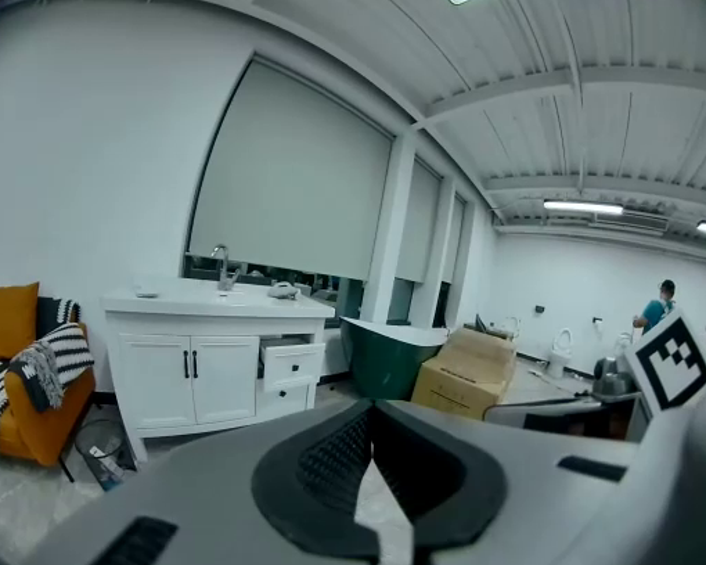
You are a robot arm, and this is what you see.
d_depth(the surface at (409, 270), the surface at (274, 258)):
99cm
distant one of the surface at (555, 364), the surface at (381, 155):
the surface at (555, 364)
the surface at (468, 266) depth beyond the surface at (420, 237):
56cm
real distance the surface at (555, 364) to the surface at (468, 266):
242cm
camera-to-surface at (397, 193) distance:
205cm
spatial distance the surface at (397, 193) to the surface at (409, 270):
97cm
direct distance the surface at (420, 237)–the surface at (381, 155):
112cm
